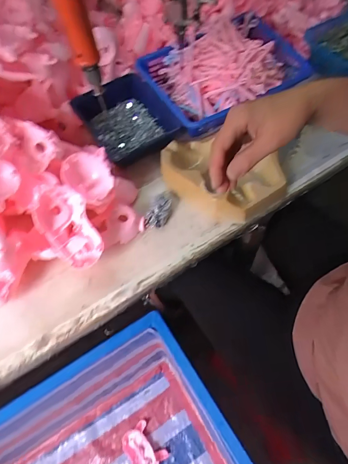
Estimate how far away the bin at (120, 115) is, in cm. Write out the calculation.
Edges: (104, 84), (153, 151)
Real size ≈ 15.2 cm
Apparent size = √((153 - 104)² + (151 - 84)²) = 83 px
Focal length ≈ 300 px
Depth = focal length · real size / apparent size = 300 · 15.2 / 83 = 54.9 cm
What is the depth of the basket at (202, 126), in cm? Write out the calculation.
Edges: (163, 101), (281, 36)
Real size ≈ 25.8 cm
Apparent size = √((281 - 163)² + (101 - 36)²) = 135 px
Depth = focal length · real size / apparent size = 300 · 25.8 / 135 = 57.3 cm
